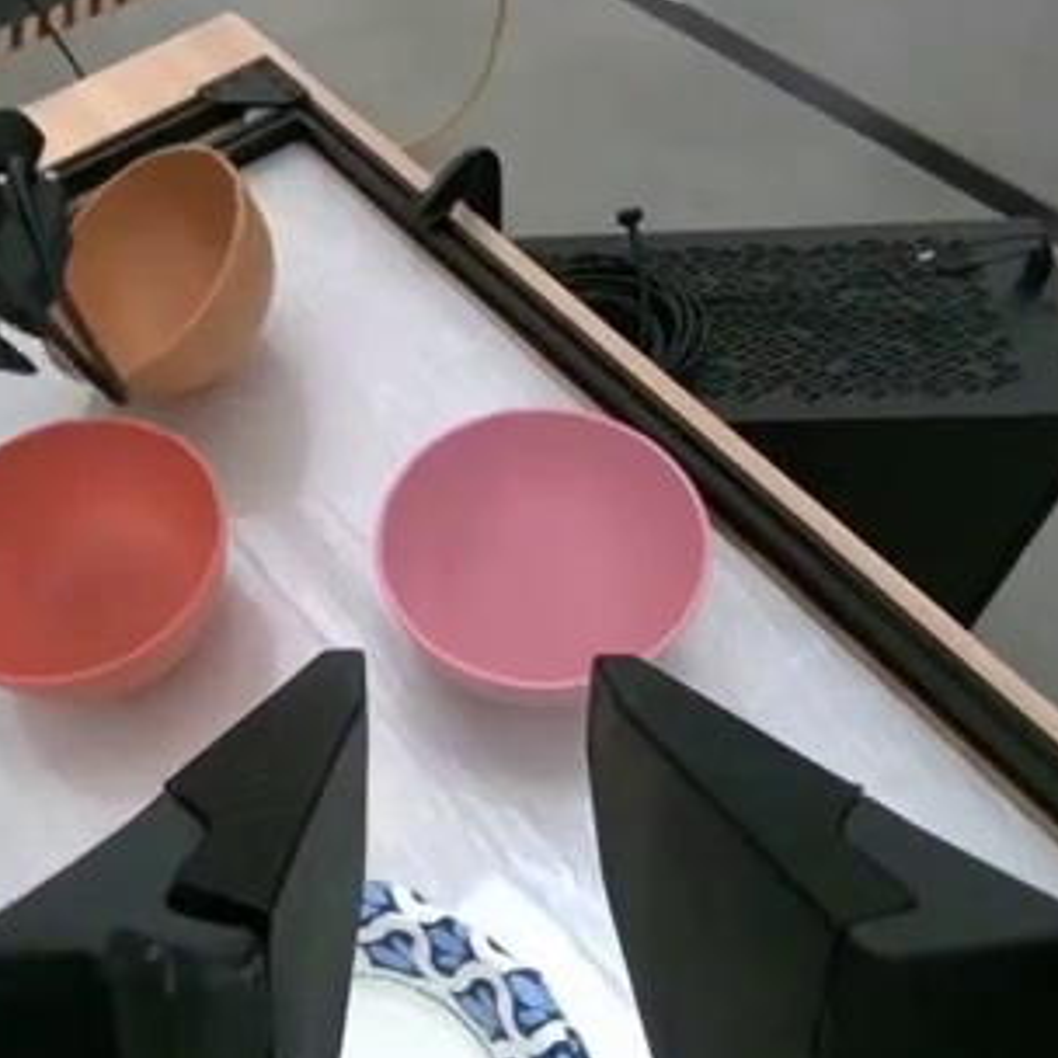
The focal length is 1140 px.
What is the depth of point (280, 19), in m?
2.558
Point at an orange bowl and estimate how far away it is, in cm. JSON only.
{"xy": [168, 266], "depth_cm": 74.2}
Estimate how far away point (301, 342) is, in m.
0.707
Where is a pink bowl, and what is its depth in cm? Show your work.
Location: (541, 541)
Edge pixels: (381, 553), (708, 553)
Apparent size = 708 - 381 = 327 px
Actual size ~ 15.1 cm
Distance = focal length * actual size / apparent size = 1140 * 15.1 / 327 = 52.6 cm
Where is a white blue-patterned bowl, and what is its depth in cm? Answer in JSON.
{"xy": [426, 951], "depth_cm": 44.9}
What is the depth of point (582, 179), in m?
2.107
